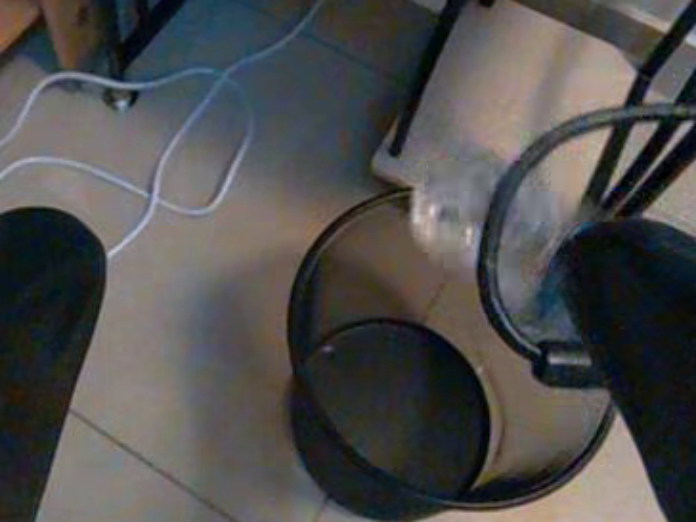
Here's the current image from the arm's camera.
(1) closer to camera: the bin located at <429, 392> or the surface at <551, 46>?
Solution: bin located at <429, 392>
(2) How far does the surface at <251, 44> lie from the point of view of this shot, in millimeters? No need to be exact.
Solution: 966
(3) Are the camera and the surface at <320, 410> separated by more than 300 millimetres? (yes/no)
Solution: Yes.
